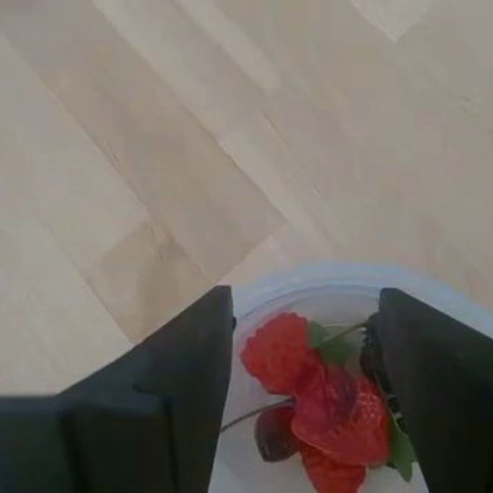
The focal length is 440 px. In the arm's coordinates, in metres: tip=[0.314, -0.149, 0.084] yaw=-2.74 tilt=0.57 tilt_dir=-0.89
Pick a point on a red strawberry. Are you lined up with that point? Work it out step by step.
Red strawberry: pixel (280, 356)
Where the gripper would land: (322, 323)
Gap right in the picture ≈ -0.015 m
Gap up in the picture ≈ -0.012 m
Picture right, in the arm's axes = (cos(yaw), sin(yaw)) = (cos(-2.74), sin(-2.74)) = (-0.920, -0.391)
Picture up, in the arm's axes = (-sin(yaw), cos(yaw)) = (0.391, -0.920)
Move = gap right × picture right + gap up × picture up = -0.015 × (-0.920, -0.391) + (-0.012) × (0.391, -0.920) = (0.009, 0.017) m
Goal = tip + move = (0.314, -0.149) + (0.009, 0.017) = (0.323, -0.132) m
Length of the move = √(0.009² + 0.017²) = 0.019 m
Lined up (within 0.02 m)? 0.019 < 0.02, so yes
